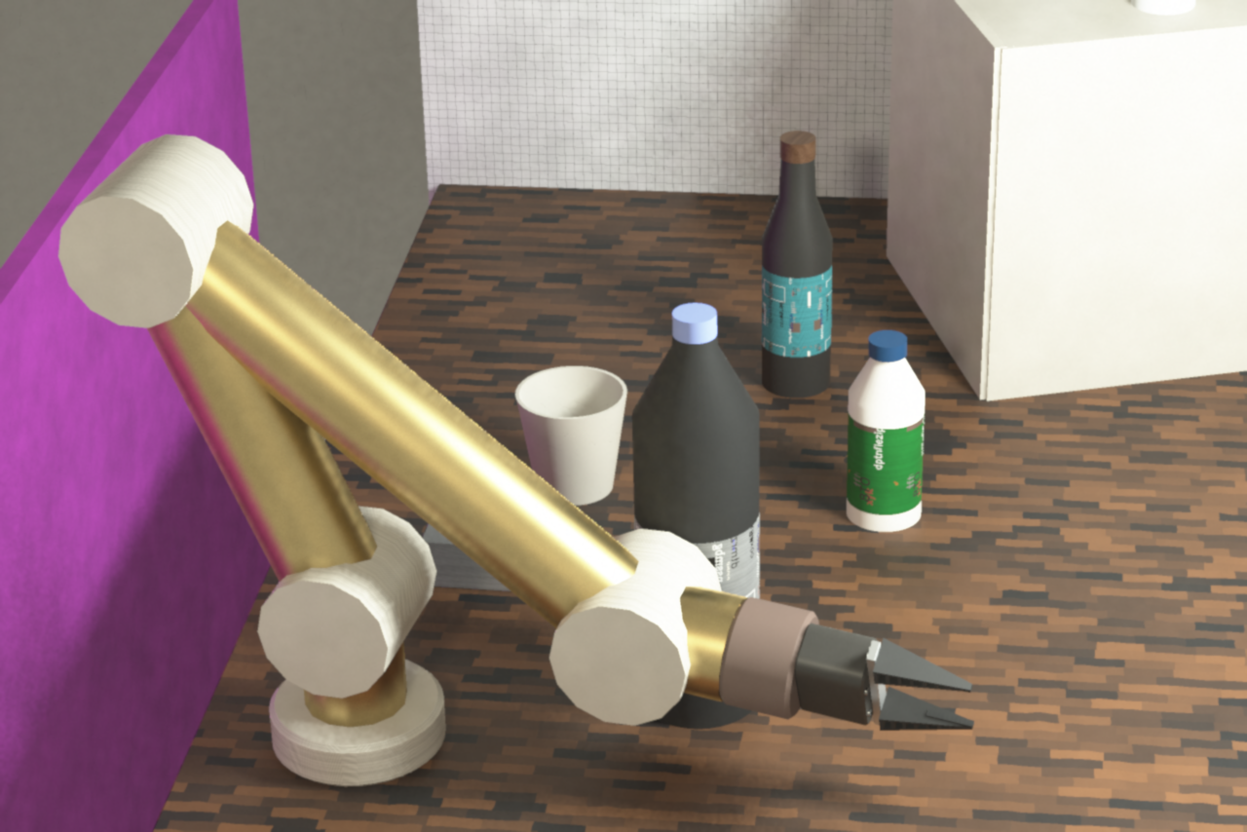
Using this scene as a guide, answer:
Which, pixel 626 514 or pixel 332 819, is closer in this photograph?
pixel 332 819

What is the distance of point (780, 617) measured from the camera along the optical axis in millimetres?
1932

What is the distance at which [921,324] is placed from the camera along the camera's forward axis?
8.605 ft

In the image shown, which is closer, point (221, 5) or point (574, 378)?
point (574, 378)

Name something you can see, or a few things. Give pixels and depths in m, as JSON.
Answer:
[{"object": "cup", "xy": [573, 429], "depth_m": 2.307}]

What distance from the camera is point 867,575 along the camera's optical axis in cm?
225.1

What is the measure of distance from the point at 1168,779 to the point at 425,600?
532 mm

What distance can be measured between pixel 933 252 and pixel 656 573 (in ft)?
2.38

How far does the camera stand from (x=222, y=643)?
9.579ft

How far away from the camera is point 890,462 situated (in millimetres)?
2278

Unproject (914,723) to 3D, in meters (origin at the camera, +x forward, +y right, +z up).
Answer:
(1.951, 0.196, -0.207)

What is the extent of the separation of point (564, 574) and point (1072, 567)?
0.50m

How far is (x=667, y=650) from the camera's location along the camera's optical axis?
1.92m

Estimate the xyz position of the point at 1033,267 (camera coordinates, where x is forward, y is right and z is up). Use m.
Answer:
(2.441, 0.345, 0.125)

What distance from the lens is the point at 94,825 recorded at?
2513 millimetres

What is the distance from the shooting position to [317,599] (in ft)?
6.43

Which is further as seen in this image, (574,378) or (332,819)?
(574,378)

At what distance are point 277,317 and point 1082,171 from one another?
2.645 ft
